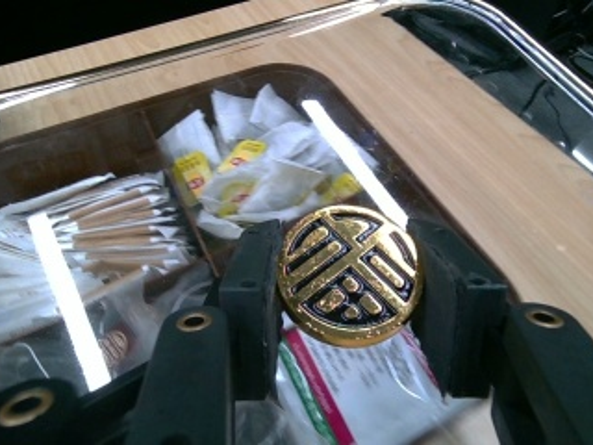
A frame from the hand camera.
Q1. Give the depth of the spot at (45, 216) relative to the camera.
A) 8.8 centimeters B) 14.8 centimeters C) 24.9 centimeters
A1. C) 24.9 centimeters

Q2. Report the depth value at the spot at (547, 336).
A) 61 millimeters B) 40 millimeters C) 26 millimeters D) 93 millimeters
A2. A) 61 millimeters

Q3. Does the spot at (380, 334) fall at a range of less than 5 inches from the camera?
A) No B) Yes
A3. B) Yes

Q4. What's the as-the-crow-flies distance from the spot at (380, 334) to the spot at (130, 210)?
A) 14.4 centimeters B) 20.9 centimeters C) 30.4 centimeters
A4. B) 20.9 centimeters

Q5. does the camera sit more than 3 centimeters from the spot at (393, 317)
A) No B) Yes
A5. B) Yes

